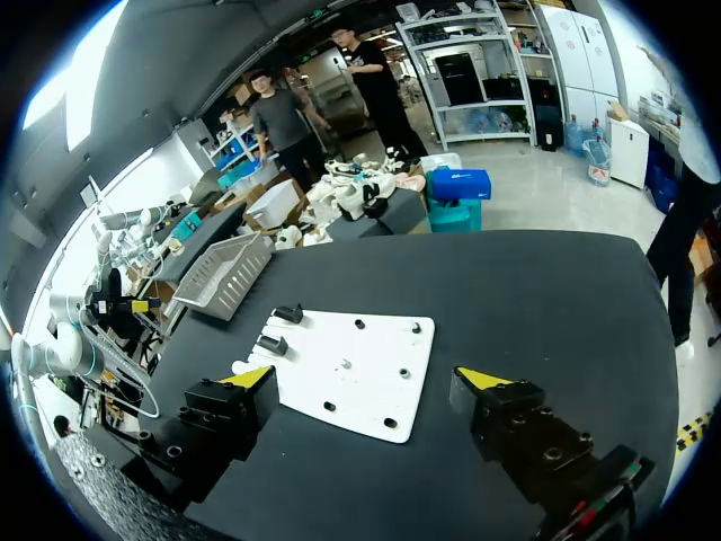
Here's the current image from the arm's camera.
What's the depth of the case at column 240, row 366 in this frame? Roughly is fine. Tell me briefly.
Roughly 32 centimetres from the viewpoint.
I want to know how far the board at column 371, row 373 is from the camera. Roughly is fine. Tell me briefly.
It's about 28 centimetres away.
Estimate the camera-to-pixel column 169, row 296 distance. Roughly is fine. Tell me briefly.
Pixel column 169, row 296 sits about 236 centimetres away.
